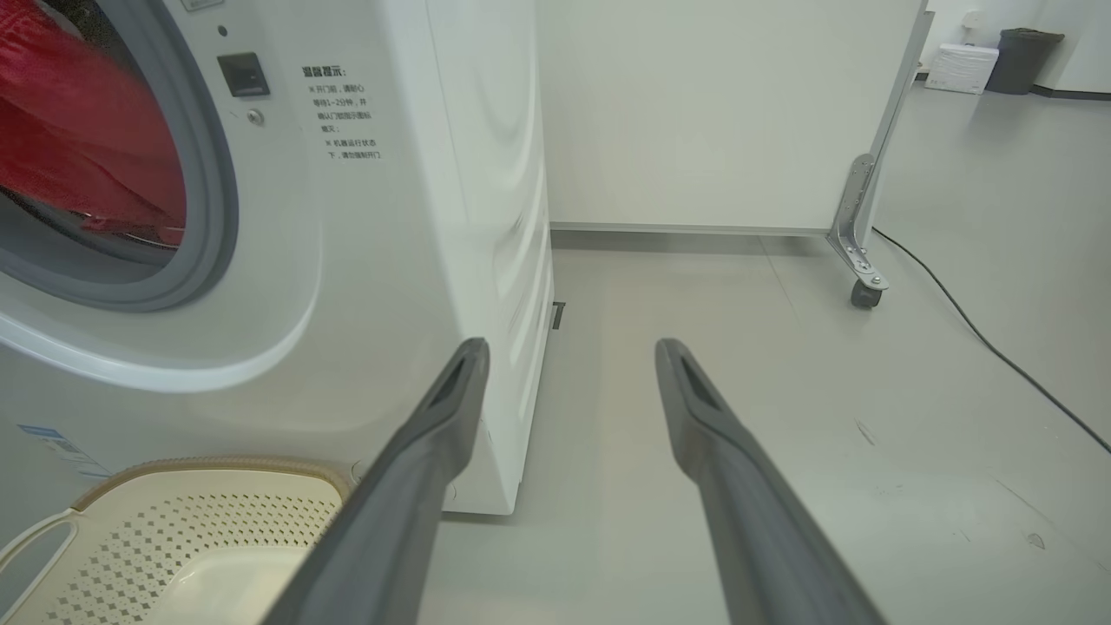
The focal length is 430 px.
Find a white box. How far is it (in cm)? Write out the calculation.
Pixel: (956, 69)
Opposite edges: (932, 64), (991, 72)
Size in the image = √((991 - 932)² + (72 - 64)²) = 60 px
Real size ≈ 26.0 cm
Depth = focal length × real size / size in the image = 430 × 26.0 / 60 = 186.3 cm
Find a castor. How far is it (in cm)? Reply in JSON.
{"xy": [862, 292], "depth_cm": 73.6}
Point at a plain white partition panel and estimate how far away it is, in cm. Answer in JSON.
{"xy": [713, 113], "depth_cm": 71.7}
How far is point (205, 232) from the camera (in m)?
0.271
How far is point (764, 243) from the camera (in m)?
0.940
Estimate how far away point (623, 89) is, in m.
0.710
